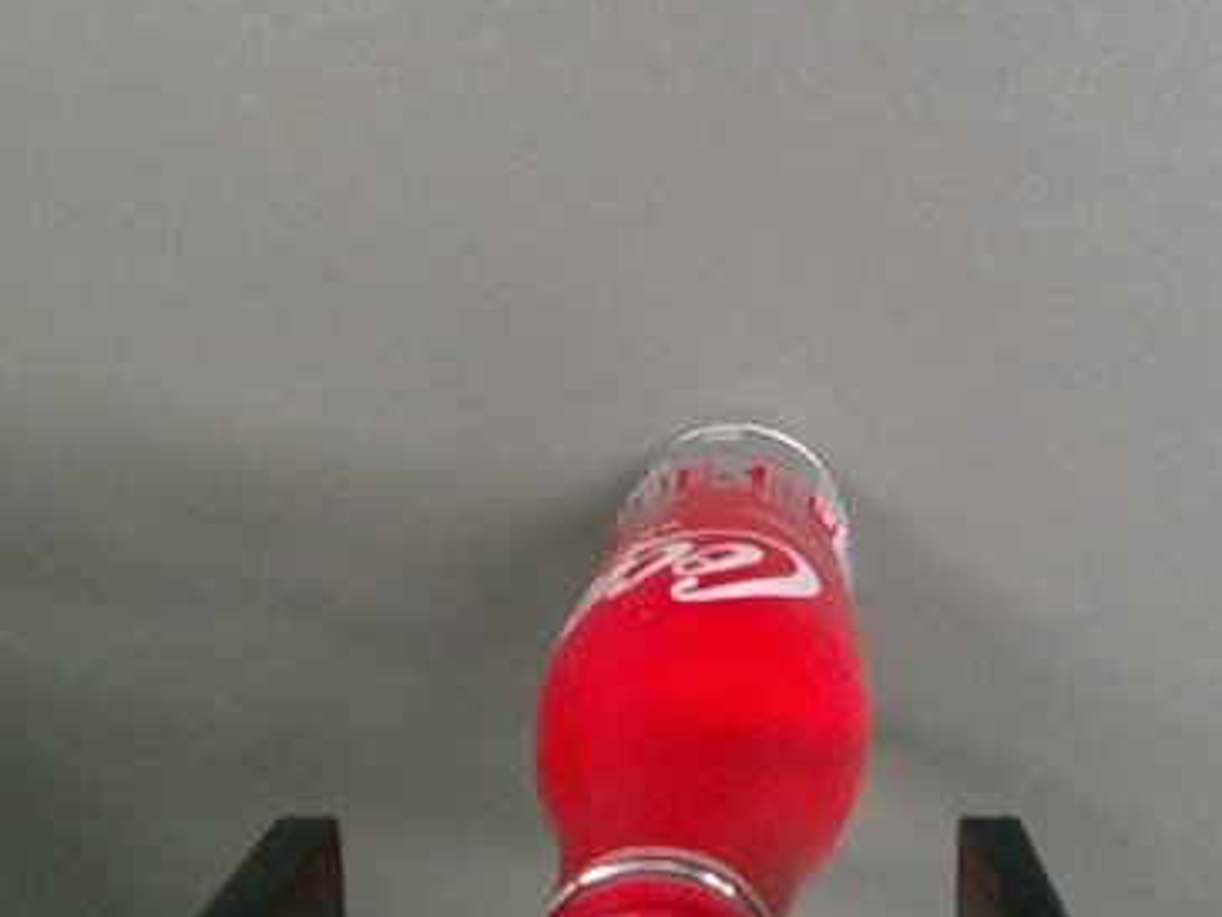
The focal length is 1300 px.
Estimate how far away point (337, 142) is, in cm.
29.3
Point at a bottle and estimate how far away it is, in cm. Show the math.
Position in the image: (703, 733)
Endpoints: (542, 797), (843, 819)
Span in pixels = √((843 − 542)² + (819 − 797)²) = 302 px
True span ≈ 4.2 cm
Depth = focal length × true span ÷ span in pixels = 1300 × 4.2 ÷ 302 = 18.1 cm
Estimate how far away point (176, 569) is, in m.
0.318
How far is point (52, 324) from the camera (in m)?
0.307
